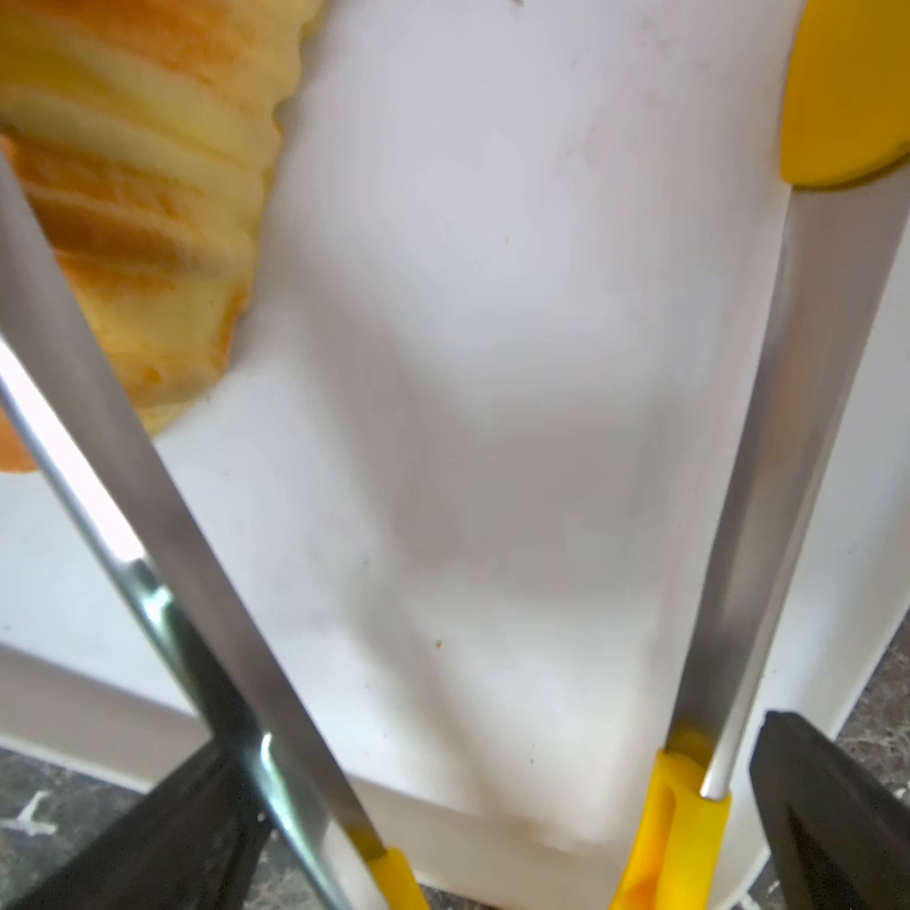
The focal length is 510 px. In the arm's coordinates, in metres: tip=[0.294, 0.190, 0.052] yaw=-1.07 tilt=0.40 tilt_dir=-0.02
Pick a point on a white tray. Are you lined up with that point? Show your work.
White tray: at (449, 462)
Going straight down, the gripper lands at: (488, 644)
Offset right in the image ≈ -0.010 m
Offset up in the image ≈ 0.044 m
Image right, in the arm's axes = (cos(yaw), sin(yaw)) = (cos(-1.07), sin(-1.07)) = (0.480, -0.877)
Image up, in the arm's axes = (-sin(yaw), cos(yaw)) = (0.877, 0.480)
Move = offset right × image right + offset up × image up = -0.010 × (0.480, -0.877) + 0.044 × (0.877, 0.480) = (0.034, 0.030) m
Goal = tip + move = (0.294, 0.190) + (0.034, 0.030) = (0.328, 0.220) m
Distance to move = √(0.034² + 0.030²) = 0.045 m
Lined up (within 0.02 m)? 0.045 ≥ 0.02, so no
